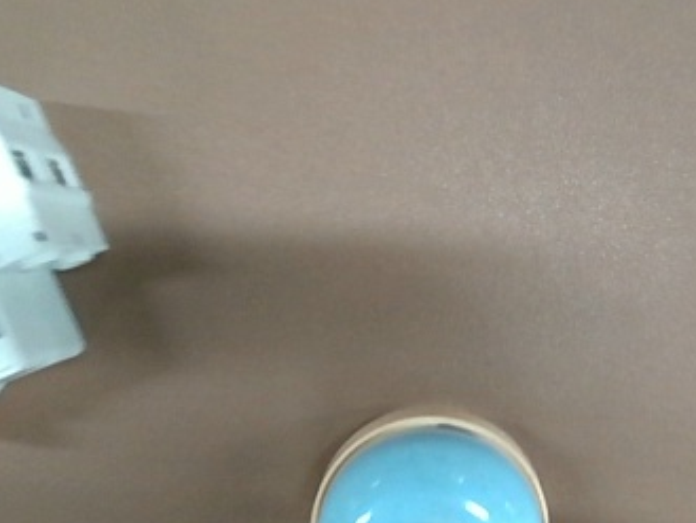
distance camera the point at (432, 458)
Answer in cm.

19.5cm

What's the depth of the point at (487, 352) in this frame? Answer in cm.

21.9cm

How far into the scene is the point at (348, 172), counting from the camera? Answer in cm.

22.3cm

